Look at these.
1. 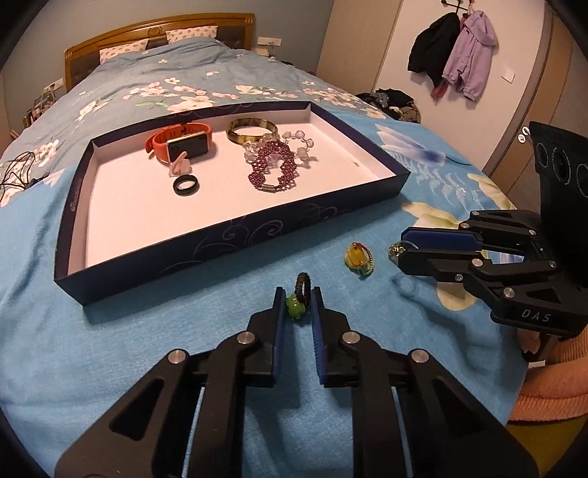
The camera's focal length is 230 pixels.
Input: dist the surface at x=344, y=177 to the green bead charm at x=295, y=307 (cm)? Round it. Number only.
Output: 15
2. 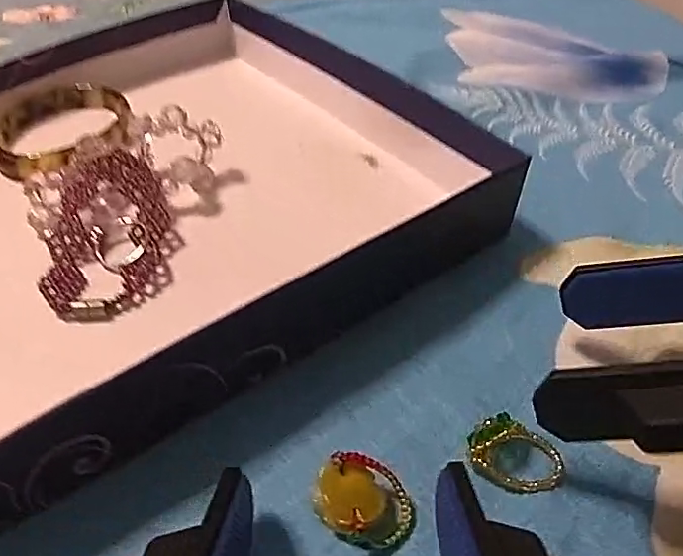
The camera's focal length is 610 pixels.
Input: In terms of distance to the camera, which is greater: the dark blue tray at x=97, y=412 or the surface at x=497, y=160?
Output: surface at x=497, y=160
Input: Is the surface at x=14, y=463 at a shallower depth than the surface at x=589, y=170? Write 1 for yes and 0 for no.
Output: 1
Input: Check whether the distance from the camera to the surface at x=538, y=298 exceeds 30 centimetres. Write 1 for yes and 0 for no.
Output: 0
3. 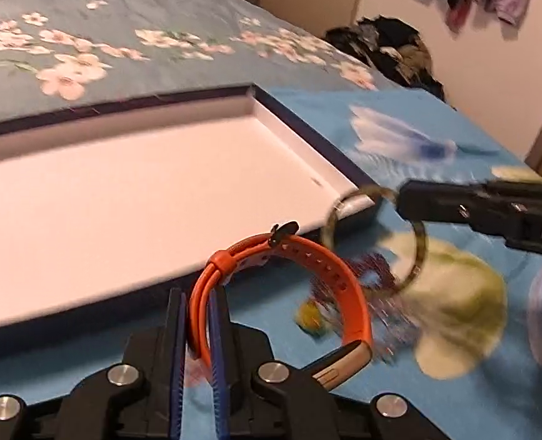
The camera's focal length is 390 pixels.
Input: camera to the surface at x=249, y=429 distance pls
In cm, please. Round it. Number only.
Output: 7
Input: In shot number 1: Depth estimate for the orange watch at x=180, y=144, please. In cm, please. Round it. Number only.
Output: 18
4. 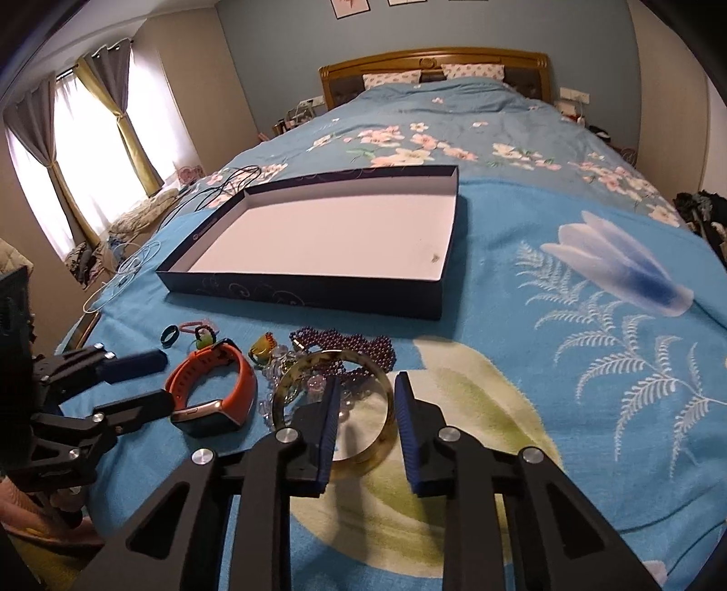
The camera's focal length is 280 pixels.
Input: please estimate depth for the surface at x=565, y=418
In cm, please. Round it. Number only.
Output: 11
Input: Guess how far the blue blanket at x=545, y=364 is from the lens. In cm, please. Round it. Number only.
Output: 13
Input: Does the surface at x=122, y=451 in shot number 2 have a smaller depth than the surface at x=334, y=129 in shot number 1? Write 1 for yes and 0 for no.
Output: 1
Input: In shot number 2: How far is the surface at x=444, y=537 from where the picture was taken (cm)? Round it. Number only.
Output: 11
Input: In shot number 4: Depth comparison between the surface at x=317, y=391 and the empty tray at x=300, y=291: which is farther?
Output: empty tray at x=300, y=291
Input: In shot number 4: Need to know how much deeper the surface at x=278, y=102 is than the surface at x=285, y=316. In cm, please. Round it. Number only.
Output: 185
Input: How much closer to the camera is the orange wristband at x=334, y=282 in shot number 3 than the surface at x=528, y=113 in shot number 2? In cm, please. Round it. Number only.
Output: 12
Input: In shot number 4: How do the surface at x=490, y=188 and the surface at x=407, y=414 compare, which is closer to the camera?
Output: surface at x=407, y=414
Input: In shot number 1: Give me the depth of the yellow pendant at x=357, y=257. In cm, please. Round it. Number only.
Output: 15
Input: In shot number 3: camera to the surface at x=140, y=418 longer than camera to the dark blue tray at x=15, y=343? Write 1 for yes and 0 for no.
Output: 0
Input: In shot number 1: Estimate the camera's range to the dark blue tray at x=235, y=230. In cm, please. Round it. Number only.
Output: 13
